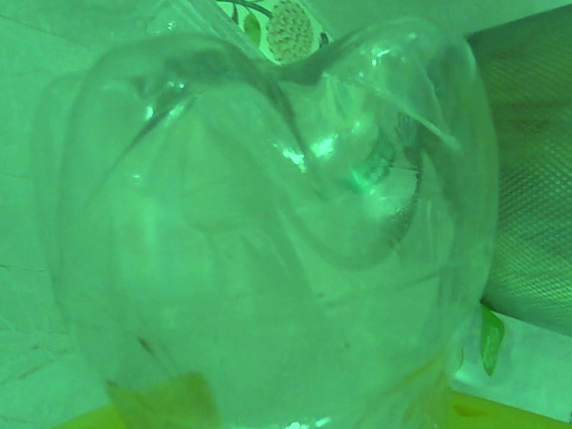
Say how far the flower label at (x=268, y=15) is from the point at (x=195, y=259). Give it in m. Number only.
0.119

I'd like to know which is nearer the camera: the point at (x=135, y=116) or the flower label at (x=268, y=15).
flower label at (x=268, y=15)

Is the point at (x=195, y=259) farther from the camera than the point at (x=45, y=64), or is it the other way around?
point at (x=195, y=259)

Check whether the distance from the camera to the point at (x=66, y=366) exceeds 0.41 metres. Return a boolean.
False

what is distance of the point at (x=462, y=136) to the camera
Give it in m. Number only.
0.273

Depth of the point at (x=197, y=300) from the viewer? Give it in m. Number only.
0.235

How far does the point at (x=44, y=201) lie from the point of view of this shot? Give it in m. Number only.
0.188

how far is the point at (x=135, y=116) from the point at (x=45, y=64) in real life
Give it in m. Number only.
0.039

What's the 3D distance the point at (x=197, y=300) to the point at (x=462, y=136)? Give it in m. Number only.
0.179

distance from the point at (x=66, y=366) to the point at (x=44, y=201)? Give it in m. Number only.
0.070

